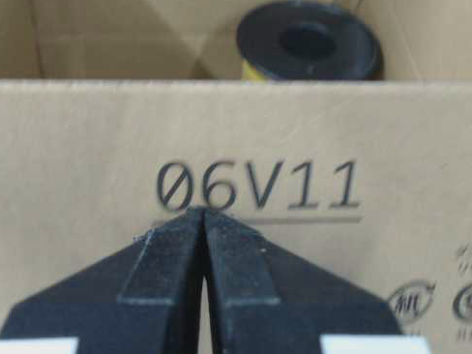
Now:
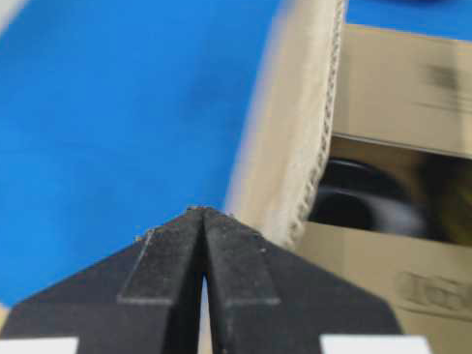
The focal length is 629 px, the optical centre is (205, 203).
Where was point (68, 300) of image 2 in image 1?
on the gripper
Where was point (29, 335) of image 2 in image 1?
on the gripper
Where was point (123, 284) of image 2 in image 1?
on the gripper
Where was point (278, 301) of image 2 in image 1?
on the gripper
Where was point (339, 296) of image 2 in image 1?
on the gripper
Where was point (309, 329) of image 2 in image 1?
on the gripper
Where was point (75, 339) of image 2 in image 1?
on the gripper
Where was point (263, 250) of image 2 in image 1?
on the gripper
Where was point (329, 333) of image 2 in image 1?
on the gripper
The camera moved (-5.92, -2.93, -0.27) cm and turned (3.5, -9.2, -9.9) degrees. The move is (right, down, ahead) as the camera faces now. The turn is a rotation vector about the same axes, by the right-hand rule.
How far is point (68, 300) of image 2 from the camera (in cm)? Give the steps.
Match in image 1: it moves with the camera, so can't triangulate
Estimated depth ≈ 9.8 cm
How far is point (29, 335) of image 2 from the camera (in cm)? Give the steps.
Match in image 1: it moves with the camera, so can't triangulate
Estimated depth ≈ 8.6 cm
